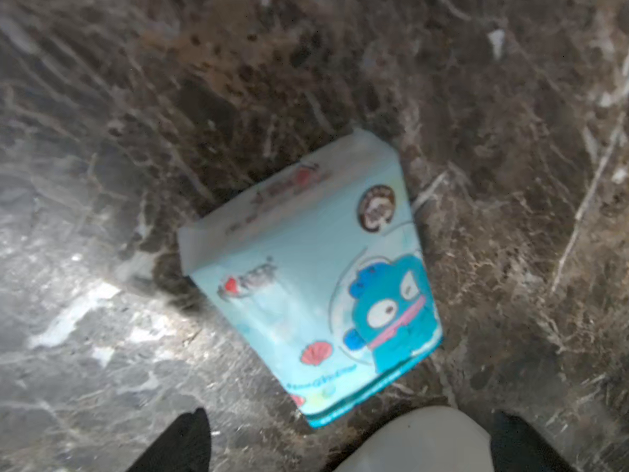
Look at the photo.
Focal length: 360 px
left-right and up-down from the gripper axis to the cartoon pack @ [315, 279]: left 1.0 cm / up 4.0 cm
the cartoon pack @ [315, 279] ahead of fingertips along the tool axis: 0.9 cm
